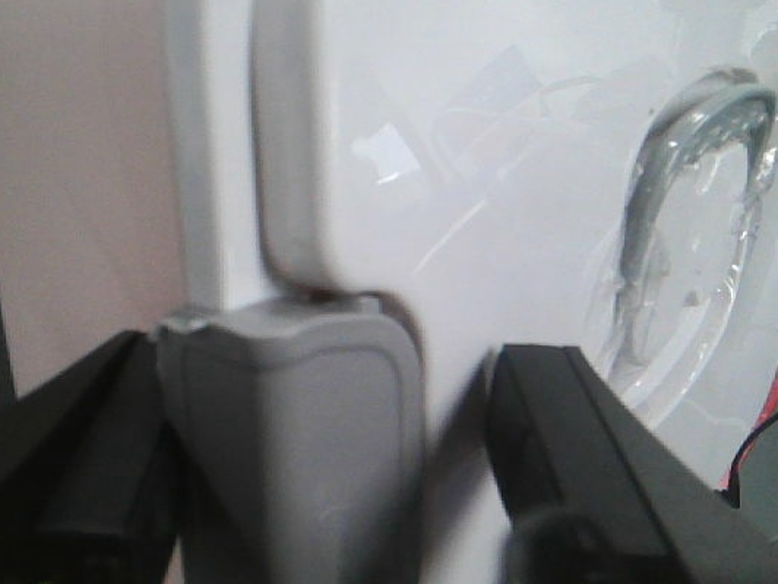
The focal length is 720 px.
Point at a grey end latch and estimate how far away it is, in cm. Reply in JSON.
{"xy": [291, 403], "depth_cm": 8.2}
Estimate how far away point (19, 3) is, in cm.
11.2
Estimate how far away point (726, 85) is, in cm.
18.5
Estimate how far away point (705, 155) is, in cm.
18.2
